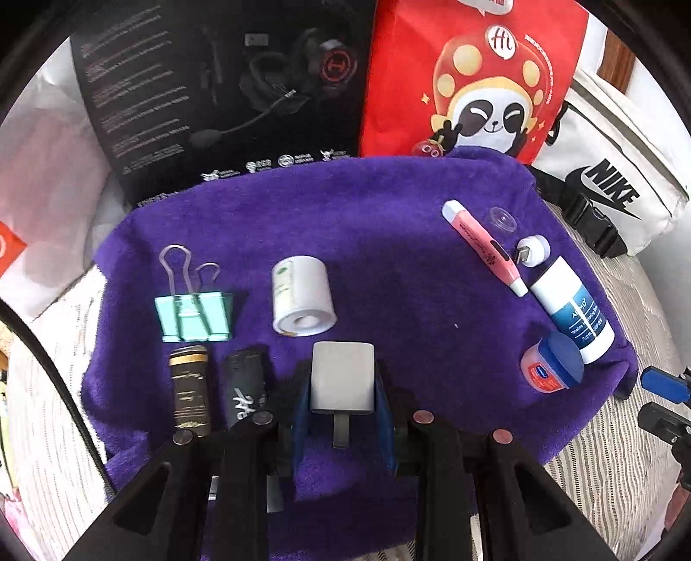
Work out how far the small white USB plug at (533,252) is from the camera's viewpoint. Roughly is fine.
0.16 meters
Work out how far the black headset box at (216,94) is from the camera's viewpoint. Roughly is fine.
0.12 meters
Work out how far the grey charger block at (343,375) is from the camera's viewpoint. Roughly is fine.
0.10 meters
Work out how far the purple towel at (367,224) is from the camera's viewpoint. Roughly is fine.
0.18 meters
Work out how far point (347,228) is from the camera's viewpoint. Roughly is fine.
0.17 meters
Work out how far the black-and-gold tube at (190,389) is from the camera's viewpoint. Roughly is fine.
0.11 meters
